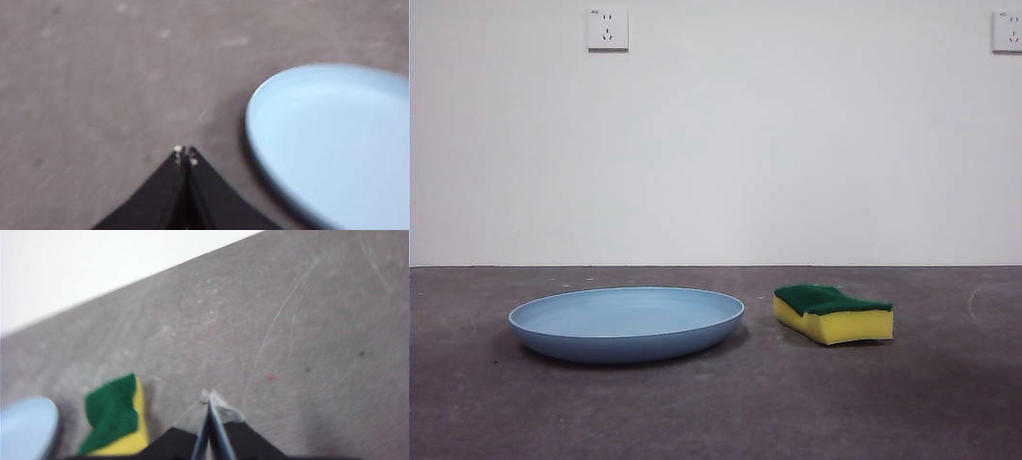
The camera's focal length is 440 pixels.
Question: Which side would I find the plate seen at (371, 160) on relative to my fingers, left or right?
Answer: Right.

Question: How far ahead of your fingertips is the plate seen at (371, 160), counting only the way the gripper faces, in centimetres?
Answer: 17.2 cm.

